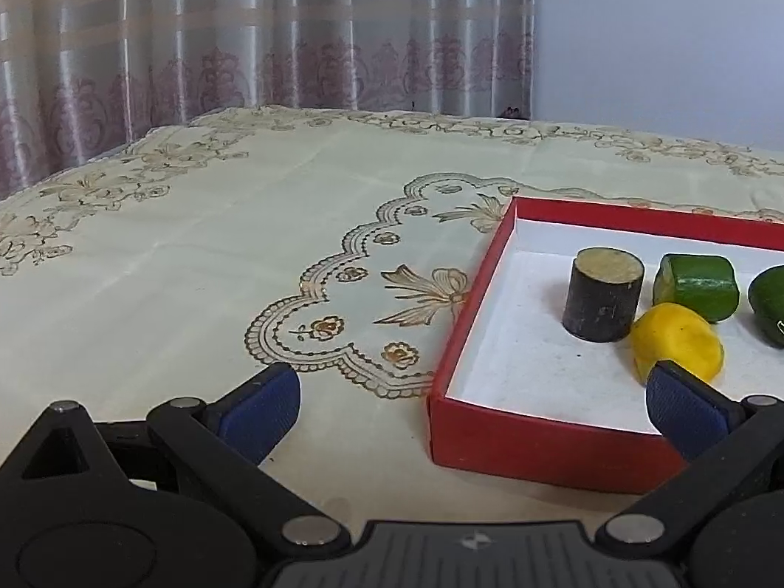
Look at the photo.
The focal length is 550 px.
**Counting the dark cut cylinder seen at column 604, row 275 and the green chunk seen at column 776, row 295, how many lie further right in the image than the green chunk: none or one?**
None.

**In this photo, which edge of the green chunk faces toward the dark cut cylinder seen at column 604, row 275: right or left?**
Left.

**Hooking the yellow fruit seen at column 669, row 332 and towing it leftward across the picture would take it which way, toward the centre or away from the centre?**
Toward the centre.

